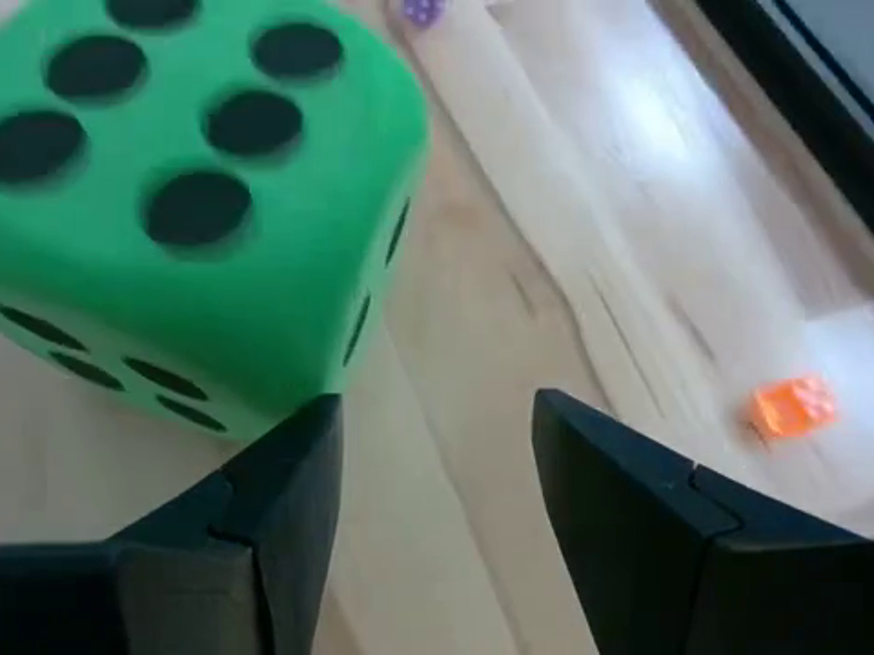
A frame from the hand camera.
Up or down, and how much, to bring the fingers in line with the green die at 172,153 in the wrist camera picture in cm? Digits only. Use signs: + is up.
4.8
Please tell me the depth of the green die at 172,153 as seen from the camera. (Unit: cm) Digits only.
9.4
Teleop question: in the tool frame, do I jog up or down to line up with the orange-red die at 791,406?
down
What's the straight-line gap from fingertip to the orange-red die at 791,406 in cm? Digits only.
12.3
